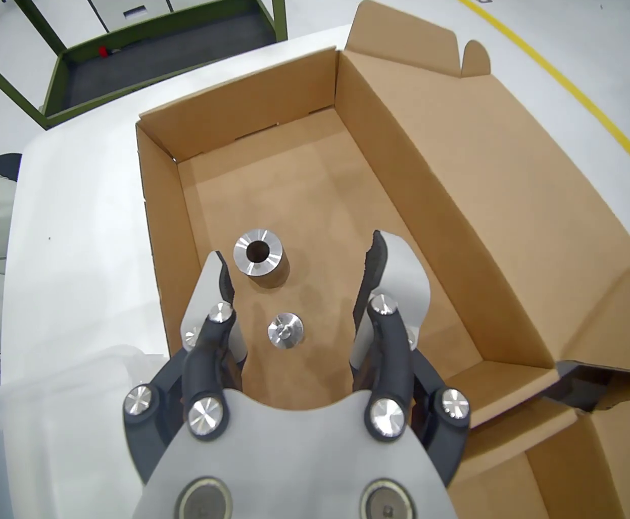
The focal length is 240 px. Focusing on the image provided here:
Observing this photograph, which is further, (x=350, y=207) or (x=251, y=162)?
(x=251, y=162)

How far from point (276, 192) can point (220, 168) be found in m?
0.076

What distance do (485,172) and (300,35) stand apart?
5.417 ft

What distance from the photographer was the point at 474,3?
133.5 cm

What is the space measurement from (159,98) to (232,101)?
0.574 feet

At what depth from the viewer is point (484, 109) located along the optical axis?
27.5cm

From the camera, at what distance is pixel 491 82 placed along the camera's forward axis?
1.025 feet

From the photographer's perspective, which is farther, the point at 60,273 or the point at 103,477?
the point at 60,273

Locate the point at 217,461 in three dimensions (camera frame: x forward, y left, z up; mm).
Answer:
(51, 21, -44)

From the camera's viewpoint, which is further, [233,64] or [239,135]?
[233,64]

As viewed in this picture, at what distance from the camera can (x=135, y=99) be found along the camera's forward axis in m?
0.323

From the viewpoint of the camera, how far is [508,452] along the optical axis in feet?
0.399

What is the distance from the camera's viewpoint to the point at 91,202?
0.891ft

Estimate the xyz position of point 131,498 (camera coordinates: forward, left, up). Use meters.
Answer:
(0.182, 0.152, -0.198)

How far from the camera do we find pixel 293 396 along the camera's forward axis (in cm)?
19.6

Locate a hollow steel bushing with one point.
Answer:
(258, 257)

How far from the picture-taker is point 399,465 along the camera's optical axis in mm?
52

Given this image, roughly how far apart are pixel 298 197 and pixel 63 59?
40.17 inches
